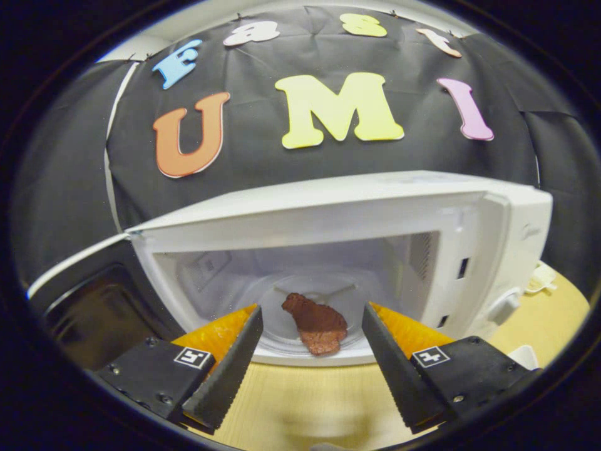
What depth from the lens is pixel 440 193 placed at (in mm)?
109

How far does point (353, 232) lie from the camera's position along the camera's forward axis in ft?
0.41

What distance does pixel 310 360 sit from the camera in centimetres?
21.6

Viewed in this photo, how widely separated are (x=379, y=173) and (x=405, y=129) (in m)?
0.20

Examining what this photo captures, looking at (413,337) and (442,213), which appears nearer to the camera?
(413,337)

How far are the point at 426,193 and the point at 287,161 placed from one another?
49.4 centimetres

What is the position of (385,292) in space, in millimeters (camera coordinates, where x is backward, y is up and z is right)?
(-306, -130, 146)

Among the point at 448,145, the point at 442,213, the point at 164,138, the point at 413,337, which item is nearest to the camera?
the point at 413,337

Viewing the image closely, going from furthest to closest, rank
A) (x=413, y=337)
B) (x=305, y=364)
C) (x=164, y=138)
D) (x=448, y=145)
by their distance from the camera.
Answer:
(x=164, y=138) > (x=448, y=145) > (x=305, y=364) > (x=413, y=337)

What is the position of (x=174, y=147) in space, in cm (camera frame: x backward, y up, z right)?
(-53.2, 30.3, -43.0)

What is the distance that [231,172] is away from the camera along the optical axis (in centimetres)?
55.9

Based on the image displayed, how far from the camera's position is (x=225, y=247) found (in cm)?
14.6

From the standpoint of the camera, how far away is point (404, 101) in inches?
18.02

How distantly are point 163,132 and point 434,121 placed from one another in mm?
921

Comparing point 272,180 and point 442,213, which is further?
point 272,180

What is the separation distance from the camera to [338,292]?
34.4 centimetres

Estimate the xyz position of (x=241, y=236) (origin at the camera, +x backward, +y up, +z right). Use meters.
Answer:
(-0.140, -0.009, -0.043)

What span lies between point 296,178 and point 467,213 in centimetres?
49.3

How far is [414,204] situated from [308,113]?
0.55 metres

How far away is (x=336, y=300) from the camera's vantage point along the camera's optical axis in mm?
324

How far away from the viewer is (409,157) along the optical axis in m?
0.50

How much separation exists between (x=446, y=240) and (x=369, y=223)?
0.07 meters

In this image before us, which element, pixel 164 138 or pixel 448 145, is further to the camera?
pixel 164 138
